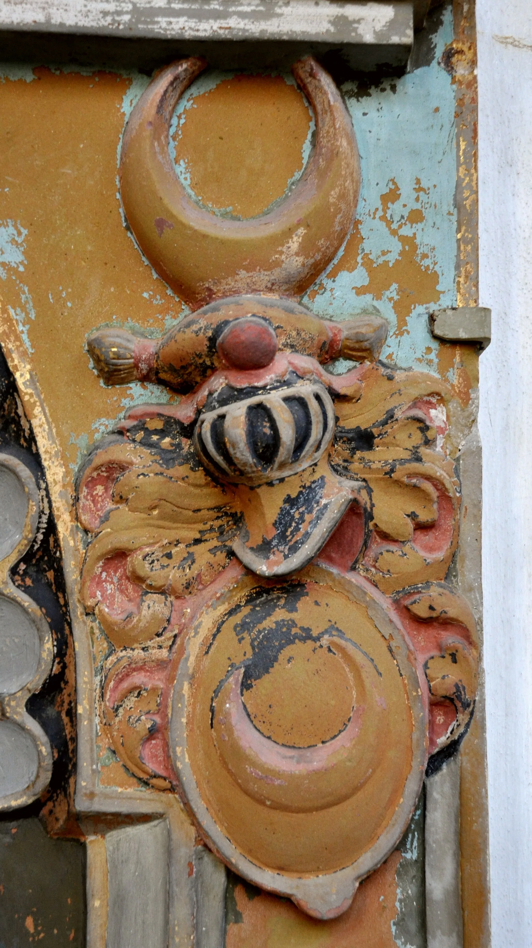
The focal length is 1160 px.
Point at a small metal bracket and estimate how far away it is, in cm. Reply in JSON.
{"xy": [462, 324], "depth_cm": 93.8}
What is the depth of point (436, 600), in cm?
91.9
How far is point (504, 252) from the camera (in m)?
1.11
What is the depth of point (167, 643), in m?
0.92
